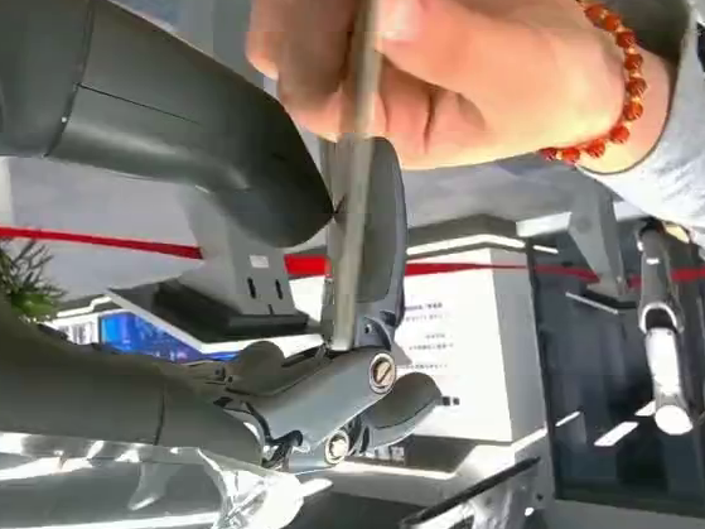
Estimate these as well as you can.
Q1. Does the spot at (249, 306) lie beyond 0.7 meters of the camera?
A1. Yes.

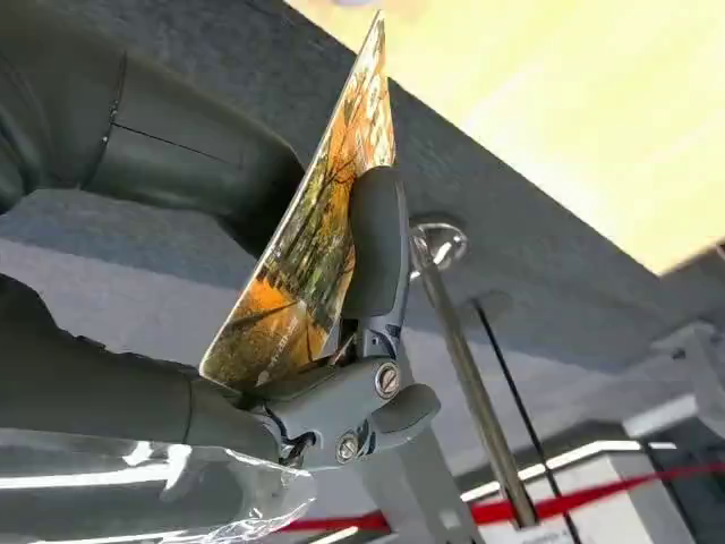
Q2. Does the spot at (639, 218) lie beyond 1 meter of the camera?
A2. No.

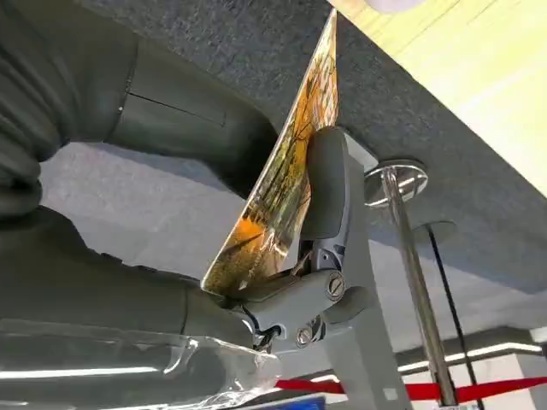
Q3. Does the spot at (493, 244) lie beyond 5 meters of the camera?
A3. No.

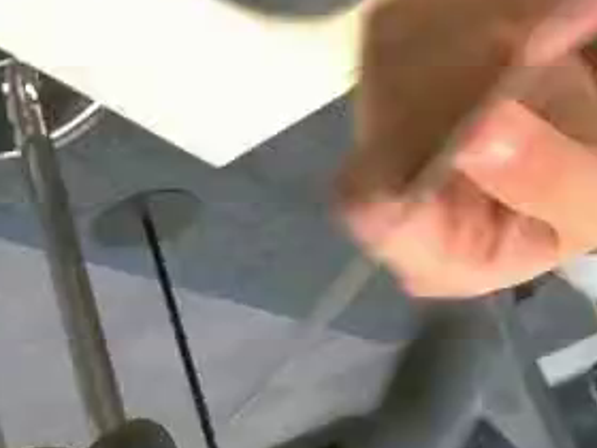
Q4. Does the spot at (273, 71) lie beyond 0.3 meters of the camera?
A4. Yes.

